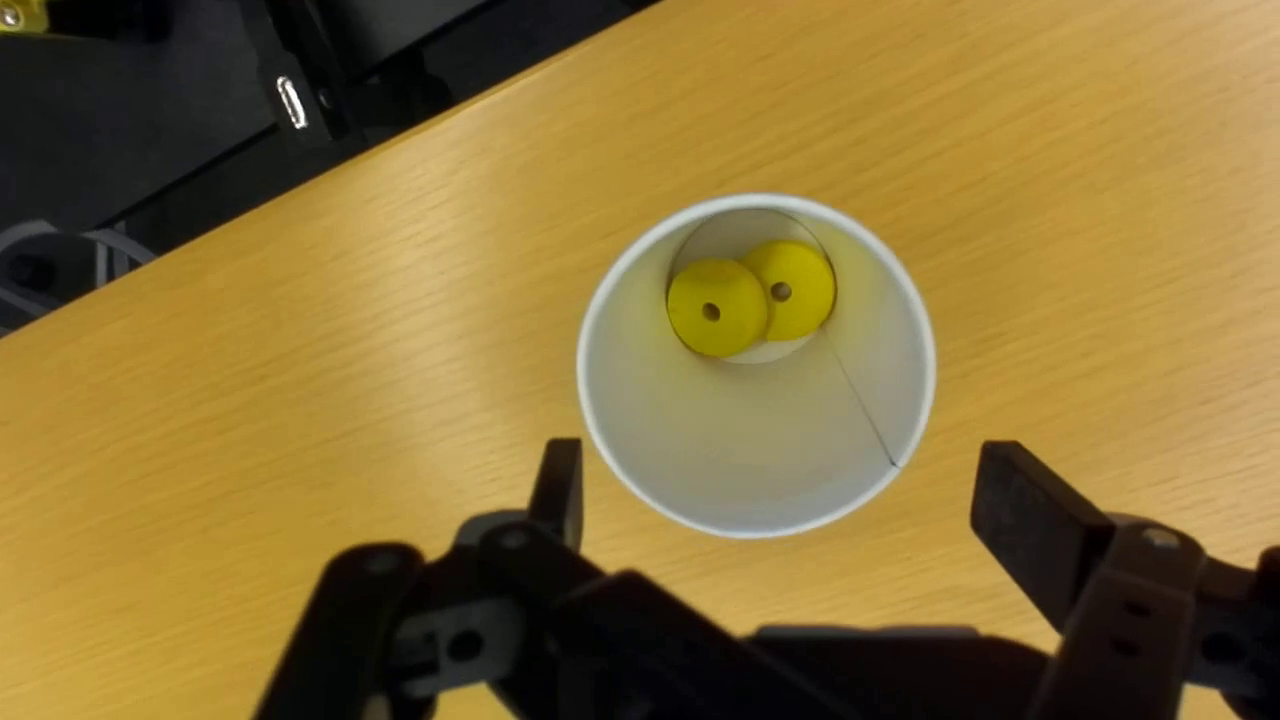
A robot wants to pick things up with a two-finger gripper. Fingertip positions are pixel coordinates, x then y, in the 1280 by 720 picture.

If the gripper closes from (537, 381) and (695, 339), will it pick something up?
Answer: Yes

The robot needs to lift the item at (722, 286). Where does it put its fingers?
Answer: [[741, 89], [779, 293]]

